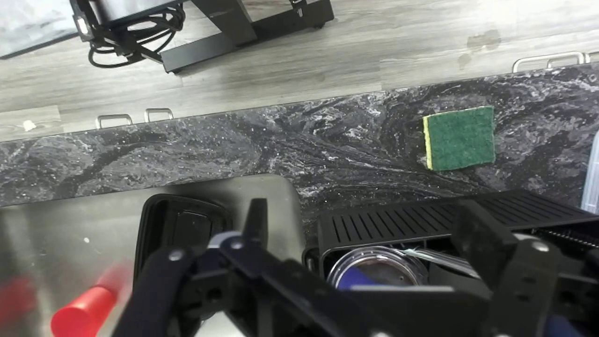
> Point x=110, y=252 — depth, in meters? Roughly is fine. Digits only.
0.64
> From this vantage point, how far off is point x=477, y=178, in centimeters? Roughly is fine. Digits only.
45
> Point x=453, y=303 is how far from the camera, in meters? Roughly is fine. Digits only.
0.09
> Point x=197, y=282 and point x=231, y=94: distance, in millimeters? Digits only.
1300
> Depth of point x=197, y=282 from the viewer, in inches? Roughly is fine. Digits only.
4
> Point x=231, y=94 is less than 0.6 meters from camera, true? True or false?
False.
